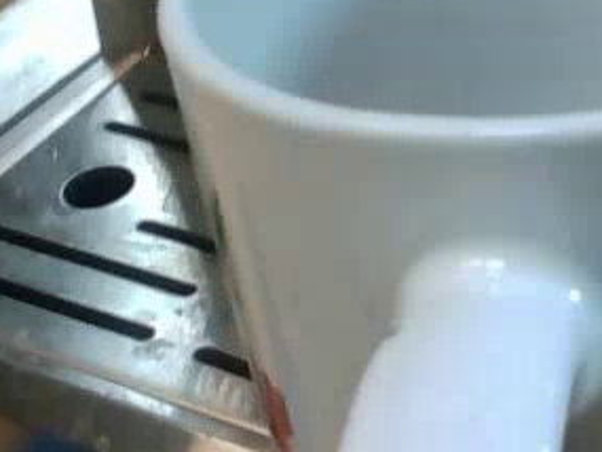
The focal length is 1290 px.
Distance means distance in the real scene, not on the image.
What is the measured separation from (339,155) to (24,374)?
192 millimetres

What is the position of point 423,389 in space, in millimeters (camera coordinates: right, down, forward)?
(9, 12, 92)

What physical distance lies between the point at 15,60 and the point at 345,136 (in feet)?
1.04

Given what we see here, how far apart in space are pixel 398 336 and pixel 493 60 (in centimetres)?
7.8

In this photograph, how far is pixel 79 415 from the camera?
274mm

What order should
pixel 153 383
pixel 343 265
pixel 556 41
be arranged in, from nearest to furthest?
pixel 343 265 → pixel 556 41 → pixel 153 383

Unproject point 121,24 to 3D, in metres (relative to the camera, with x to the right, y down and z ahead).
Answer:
(-0.051, -0.057, 0.375)

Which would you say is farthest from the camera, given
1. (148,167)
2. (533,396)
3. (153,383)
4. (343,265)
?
(148,167)

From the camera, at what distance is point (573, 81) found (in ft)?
0.55

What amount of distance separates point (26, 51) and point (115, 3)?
5.8 cm

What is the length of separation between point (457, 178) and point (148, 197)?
0.753ft

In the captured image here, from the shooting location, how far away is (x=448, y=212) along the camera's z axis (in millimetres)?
105

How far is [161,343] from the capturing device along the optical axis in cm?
28.2

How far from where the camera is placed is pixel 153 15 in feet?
1.20

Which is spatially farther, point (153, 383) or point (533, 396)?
point (153, 383)

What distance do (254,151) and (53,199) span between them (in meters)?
0.22

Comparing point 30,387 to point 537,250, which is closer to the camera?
point 537,250

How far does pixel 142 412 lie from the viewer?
269 millimetres

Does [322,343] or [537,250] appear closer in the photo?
[537,250]

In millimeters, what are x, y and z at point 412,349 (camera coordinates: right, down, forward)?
(8, 9, 97)

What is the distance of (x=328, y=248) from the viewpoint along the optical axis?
0.379 ft

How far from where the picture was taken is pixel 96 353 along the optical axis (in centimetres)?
28.4

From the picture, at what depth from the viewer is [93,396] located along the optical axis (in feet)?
0.90
